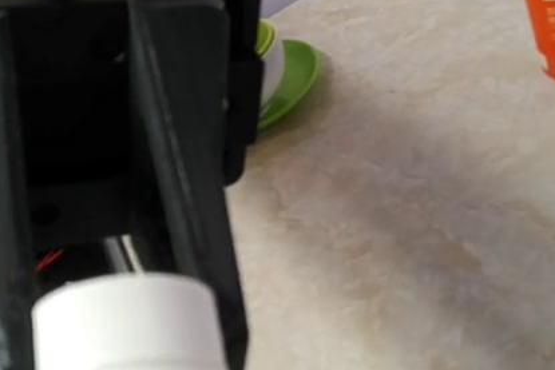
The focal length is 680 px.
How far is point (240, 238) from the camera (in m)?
0.498
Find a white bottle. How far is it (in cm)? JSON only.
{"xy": [127, 343], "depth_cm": 8.5}
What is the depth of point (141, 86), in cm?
14.0
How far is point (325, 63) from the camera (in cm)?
64.6
